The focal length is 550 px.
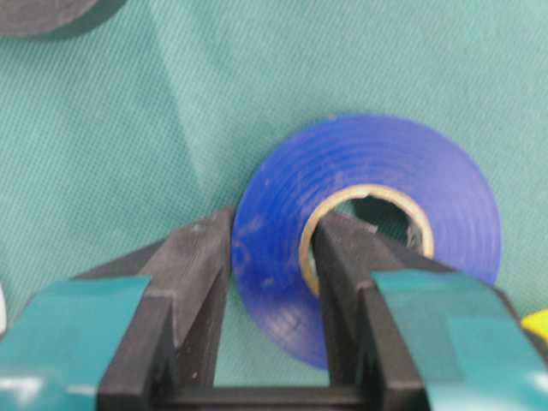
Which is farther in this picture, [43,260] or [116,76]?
[116,76]

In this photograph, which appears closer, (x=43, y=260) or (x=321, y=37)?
(x=43, y=260)

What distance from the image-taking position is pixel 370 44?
0.523 feet

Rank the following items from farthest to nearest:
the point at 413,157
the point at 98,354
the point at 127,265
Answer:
the point at 413,157
the point at 127,265
the point at 98,354

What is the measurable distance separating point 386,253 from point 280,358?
7.7 cm

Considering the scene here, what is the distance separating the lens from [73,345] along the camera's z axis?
85 mm

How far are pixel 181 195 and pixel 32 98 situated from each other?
0.172 feet

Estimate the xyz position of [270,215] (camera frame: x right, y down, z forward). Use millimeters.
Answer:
(1, 4, 148)

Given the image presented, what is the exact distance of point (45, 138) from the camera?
6.46 inches

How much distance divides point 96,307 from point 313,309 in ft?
0.23

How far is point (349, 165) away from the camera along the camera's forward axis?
14.6cm

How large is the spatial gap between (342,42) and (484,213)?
6.3cm

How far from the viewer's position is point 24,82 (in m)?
0.16

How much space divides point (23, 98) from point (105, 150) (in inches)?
1.12

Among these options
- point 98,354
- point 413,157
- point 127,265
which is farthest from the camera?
point 413,157

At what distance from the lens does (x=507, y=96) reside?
162mm

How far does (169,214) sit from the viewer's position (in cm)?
16.8

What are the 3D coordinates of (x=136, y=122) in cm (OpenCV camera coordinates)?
(-3.9, -2.4, 16.3)

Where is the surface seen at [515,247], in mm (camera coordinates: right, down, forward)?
(77, 14, 170)

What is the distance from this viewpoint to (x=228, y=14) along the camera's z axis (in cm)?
15.8

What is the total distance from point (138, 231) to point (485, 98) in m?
0.11

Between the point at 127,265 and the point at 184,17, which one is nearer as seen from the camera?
the point at 127,265

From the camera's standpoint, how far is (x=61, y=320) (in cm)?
9.3
